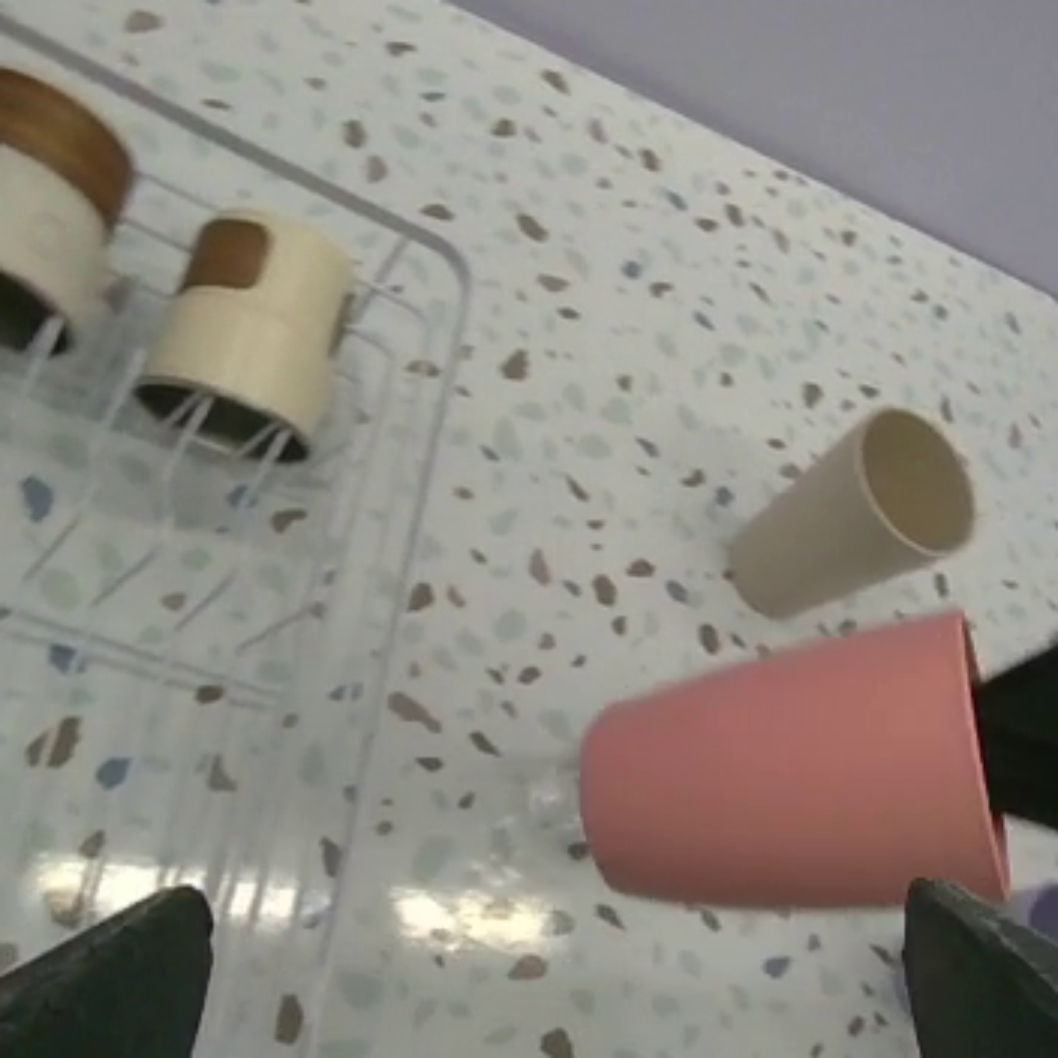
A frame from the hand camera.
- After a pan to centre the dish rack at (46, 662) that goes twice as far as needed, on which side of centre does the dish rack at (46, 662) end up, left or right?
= right
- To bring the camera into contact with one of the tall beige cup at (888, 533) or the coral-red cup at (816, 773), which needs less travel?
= the coral-red cup
